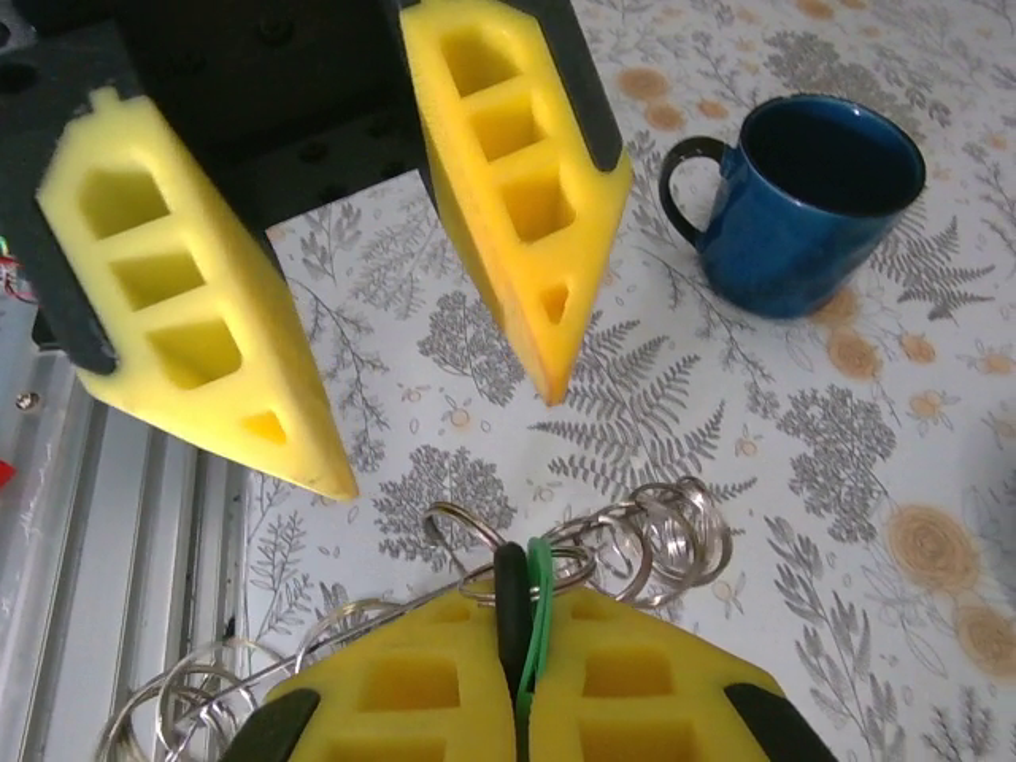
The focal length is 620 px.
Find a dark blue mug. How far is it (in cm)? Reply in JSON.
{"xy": [819, 175], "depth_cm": 34.1}
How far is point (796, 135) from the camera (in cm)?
32.9
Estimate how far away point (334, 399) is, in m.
0.310
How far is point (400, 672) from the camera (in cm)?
7.1
